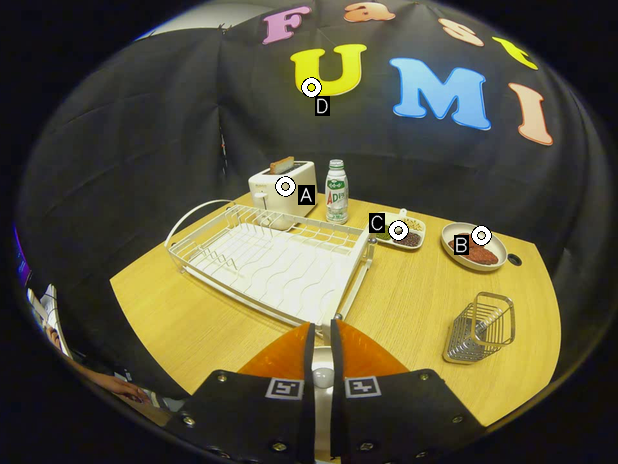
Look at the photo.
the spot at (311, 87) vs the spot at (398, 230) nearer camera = the spot at (398, 230)
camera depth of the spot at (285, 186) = 52cm
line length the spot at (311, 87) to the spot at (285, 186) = 54cm
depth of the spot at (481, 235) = 47cm
